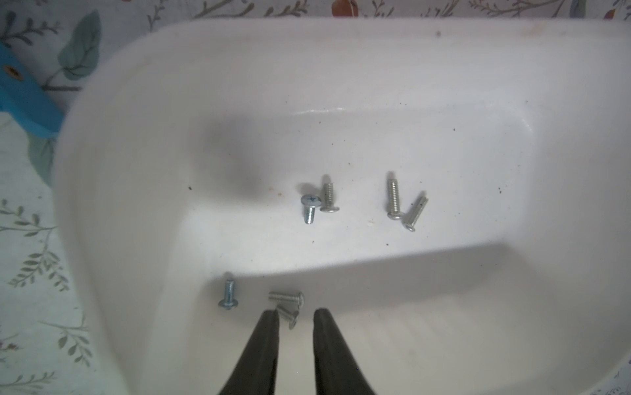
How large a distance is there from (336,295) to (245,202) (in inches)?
3.14

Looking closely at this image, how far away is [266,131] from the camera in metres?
0.112

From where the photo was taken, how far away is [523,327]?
0.143 meters

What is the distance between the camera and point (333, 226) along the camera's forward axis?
13.1cm

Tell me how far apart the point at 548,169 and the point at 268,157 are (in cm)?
17.2

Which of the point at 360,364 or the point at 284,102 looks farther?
the point at 284,102

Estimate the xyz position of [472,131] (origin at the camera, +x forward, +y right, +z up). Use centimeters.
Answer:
(12.6, 9.8, 3.4)

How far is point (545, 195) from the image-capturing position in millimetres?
141

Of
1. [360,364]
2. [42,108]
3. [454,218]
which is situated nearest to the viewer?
[360,364]

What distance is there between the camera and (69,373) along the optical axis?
138 millimetres

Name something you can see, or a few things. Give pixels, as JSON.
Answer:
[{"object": "storage box", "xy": [112, 191]}]

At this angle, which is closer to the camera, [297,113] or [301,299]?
[297,113]

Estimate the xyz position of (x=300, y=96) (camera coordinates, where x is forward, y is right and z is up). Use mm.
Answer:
(106, 0, 45)

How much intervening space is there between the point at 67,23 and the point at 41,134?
5.0 cm

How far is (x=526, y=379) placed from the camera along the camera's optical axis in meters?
0.122

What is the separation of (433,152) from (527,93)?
0.054 metres

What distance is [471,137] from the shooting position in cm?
12.7

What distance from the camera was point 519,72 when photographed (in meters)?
0.107
